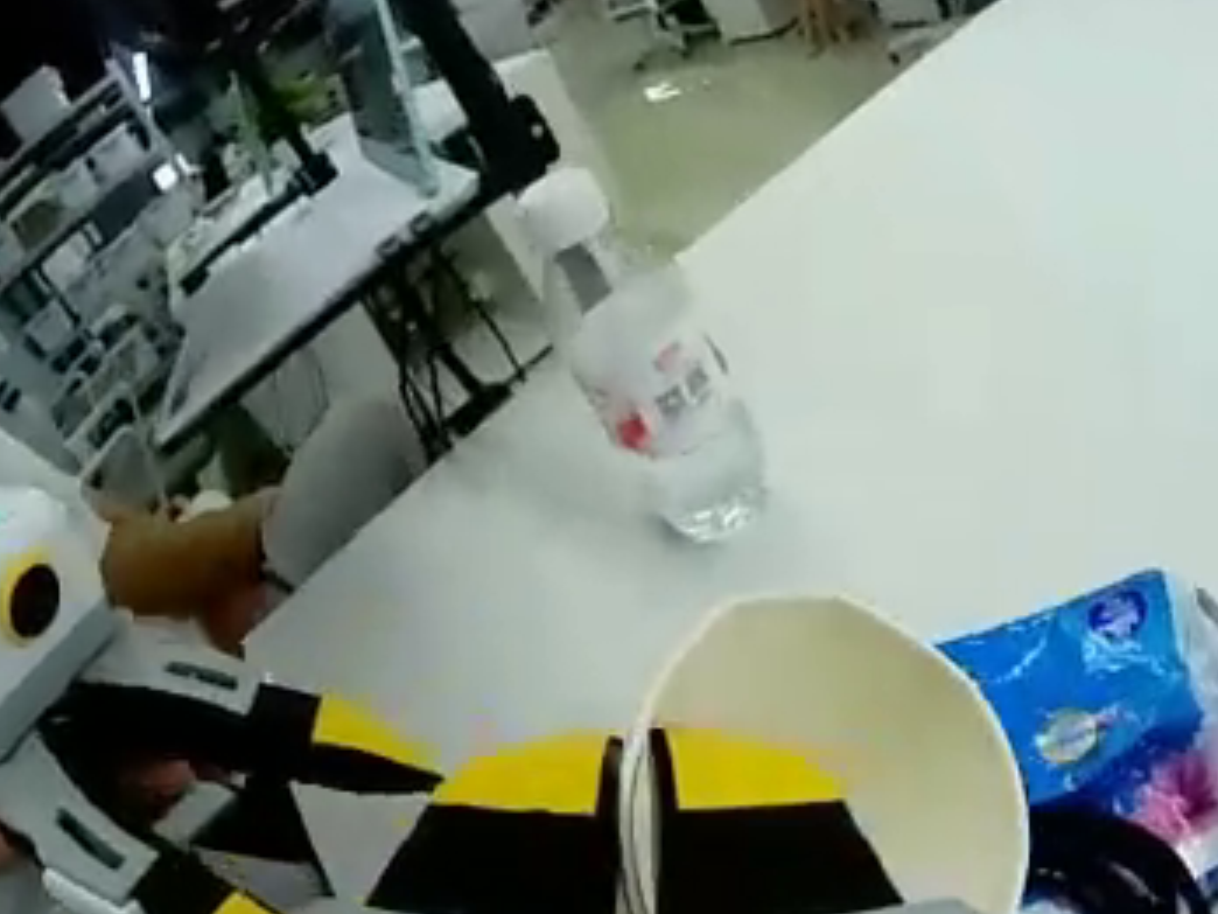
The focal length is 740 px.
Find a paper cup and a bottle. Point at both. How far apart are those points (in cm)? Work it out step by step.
Paper cup: at (810, 674), depth ≈ 11.9 cm
Bottle: at (638, 351), depth ≈ 27.1 cm
Offset in the image plane ≈ 7.0 cm
Depth offset = 27.1 - 11.9 = 15.2 cm
Total distance = sqrt(offset in the image plane^2 + depth offset^2) = sqrt(7.0^2 + 15.2^2) = 16.7 cm
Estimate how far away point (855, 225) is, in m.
0.490
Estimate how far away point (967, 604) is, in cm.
25.3
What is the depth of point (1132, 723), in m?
0.150
